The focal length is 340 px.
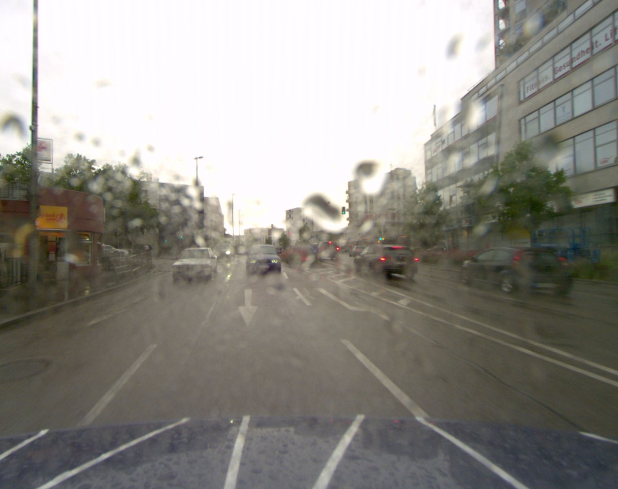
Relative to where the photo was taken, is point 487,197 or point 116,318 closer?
point 116,318

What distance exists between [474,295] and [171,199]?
2608 inches

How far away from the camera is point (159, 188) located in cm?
6518

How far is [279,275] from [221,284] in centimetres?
385

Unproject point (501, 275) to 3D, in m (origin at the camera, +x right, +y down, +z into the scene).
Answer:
(5.72, 0.97, 11.79)

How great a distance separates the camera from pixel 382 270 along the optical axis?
1395 centimetres

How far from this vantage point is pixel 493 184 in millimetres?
27995

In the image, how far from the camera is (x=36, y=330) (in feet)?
19.7

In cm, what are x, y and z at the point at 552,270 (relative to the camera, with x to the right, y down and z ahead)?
(620, 69, 1030)

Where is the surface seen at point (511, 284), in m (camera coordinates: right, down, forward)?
(5.71, 1.18, 11.24)

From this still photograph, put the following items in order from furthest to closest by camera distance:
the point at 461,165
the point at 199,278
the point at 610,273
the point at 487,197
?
the point at 461,165 → the point at 487,197 → the point at 610,273 → the point at 199,278

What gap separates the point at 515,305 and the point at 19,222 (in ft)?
53.0

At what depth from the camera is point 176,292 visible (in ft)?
35.6

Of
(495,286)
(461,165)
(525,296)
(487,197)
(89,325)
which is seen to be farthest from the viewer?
(461,165)

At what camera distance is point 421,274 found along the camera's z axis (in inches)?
545

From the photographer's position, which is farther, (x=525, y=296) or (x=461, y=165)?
(x=461, y=165)

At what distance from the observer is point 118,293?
1067 centimetres

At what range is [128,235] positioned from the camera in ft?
182

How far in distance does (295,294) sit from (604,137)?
27.6 m

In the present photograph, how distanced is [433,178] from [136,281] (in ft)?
134

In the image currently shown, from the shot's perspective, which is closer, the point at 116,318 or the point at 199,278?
the point at 116,318

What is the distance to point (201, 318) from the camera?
731 centimetres

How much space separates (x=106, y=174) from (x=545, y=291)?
52209 millimetres
